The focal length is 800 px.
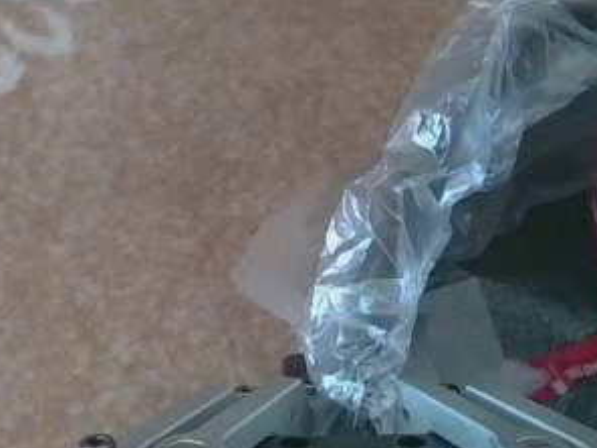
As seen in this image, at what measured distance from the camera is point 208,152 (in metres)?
0.500

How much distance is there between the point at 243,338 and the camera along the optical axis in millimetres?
466

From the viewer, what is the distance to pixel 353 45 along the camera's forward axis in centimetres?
53.6

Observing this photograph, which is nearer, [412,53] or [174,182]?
[174,182]

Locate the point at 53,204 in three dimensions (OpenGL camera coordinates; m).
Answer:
(-0.148, 0.012, -0.479)

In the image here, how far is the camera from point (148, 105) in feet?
1.662

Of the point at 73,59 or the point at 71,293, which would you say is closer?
the point at 71,293

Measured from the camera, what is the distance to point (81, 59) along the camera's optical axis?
0.513 metres

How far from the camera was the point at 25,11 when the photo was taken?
521 mm

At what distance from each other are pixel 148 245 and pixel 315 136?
0.127 metres

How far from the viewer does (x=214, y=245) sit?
48.1cm

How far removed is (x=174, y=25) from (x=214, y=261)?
0.167 meters

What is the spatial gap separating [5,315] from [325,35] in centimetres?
27.2

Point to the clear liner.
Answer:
(533,75)

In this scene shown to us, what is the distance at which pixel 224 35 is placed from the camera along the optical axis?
529 mm

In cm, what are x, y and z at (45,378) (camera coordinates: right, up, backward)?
(-14.1, -8.6, -44.6)

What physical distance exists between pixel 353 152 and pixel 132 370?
0.192m
